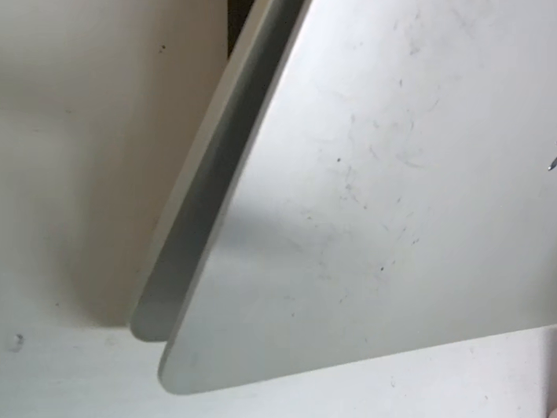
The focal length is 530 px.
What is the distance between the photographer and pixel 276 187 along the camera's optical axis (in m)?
0.125

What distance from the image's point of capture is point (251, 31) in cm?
11.6

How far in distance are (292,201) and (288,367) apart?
5.4 cm

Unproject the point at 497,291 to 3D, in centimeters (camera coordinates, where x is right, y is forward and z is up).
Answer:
(10.4, 23.4, -3.7)

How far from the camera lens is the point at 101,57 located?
0.163 m

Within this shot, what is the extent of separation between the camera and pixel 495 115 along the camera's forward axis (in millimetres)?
164

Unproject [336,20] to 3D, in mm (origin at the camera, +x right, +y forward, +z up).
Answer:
(13, 113, 38)

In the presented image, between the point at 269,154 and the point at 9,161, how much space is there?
2.60 inches

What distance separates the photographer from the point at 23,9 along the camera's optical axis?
0.151 metres

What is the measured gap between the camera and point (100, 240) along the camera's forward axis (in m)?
0.155

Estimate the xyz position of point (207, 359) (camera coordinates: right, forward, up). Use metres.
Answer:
(-0.016, 0.137, -0.035)

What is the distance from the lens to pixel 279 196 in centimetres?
12.6

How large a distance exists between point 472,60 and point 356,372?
0.422ft

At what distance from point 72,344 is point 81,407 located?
1.5 centimetres

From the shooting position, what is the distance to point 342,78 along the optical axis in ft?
0.398

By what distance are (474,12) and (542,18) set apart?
0.036 meters

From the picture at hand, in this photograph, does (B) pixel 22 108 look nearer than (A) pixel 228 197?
No

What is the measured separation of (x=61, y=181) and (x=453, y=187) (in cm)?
11.4

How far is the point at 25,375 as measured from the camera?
0.139 m
